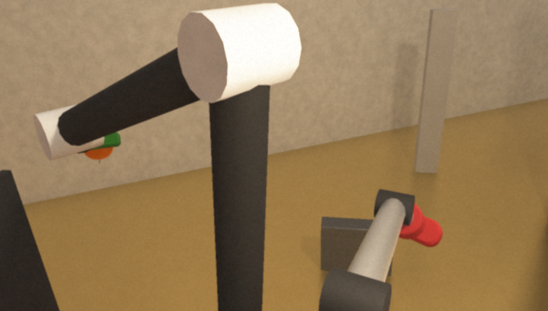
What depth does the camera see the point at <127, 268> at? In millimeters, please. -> 1977 millimetres.
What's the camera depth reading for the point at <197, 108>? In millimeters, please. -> 2822 millimetres.
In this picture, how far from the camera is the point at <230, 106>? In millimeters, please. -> 423 millimetres.
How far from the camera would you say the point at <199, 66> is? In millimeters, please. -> 404 millimetres.
